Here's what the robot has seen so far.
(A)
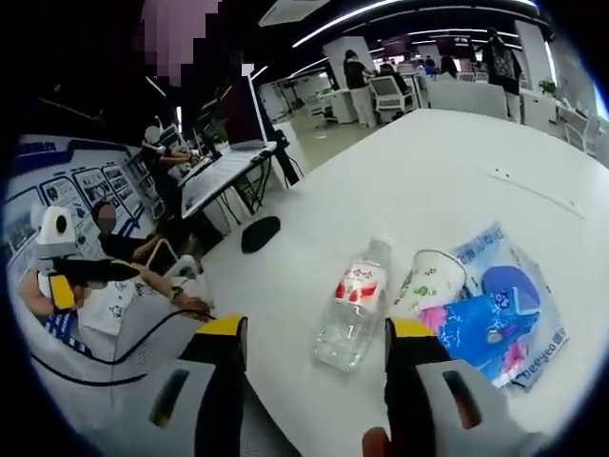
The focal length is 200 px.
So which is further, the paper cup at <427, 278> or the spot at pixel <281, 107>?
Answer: spot at pixel <281, 107>
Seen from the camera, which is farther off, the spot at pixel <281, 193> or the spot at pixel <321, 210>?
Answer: spot at pixel <281, 193>
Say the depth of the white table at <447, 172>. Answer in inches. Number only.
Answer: 14.2
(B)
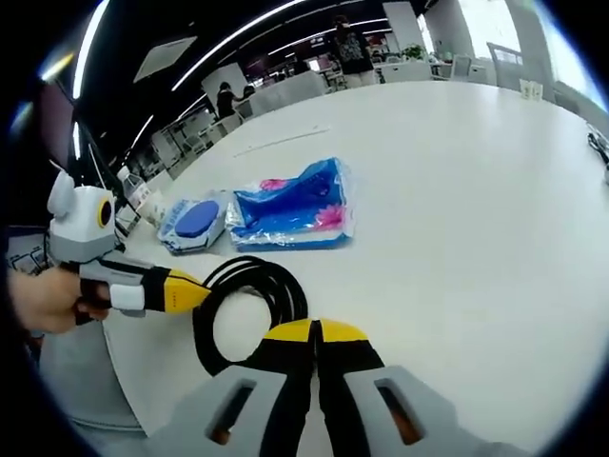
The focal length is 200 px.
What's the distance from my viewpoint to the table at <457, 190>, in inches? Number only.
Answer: 6.1
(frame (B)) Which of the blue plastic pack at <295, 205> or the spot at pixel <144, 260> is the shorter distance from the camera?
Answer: blue plastic pack at <295, 205>
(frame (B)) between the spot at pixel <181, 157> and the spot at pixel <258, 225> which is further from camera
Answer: spot at pixel <181, 157>
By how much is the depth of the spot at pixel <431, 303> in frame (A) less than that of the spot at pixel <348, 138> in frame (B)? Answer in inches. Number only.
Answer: 6.2
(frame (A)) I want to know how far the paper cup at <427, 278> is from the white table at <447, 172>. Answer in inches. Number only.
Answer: 12.7
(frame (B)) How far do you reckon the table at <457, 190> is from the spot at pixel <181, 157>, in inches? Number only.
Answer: 243.4
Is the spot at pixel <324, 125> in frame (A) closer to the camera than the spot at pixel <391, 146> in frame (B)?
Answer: no
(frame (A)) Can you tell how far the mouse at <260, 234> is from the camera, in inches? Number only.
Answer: 16.3
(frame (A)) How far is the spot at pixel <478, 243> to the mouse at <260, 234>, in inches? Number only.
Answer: 15.7
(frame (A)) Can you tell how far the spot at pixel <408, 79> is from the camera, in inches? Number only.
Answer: 88.1
